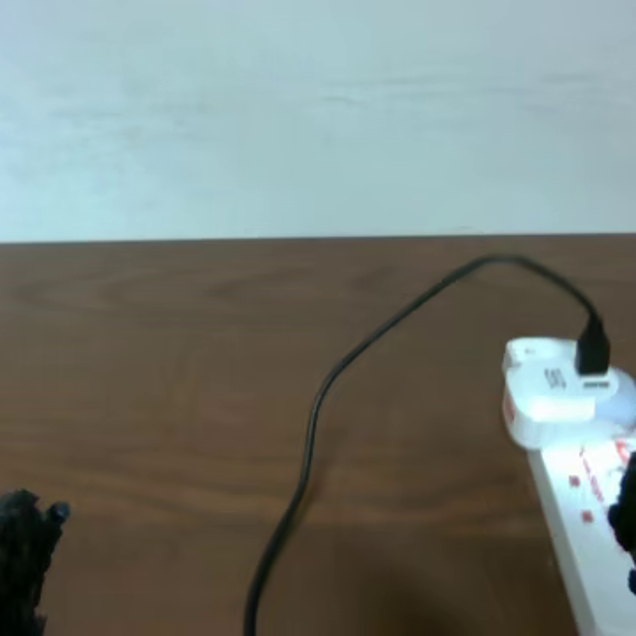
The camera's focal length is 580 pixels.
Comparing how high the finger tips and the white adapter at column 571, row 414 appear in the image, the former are lower.
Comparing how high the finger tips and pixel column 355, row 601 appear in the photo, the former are higher.
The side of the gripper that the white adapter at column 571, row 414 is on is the right.
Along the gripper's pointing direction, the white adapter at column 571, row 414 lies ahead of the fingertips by 18.6cm.
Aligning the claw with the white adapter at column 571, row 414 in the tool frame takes 14.0cm to the right and 10.5cm down.
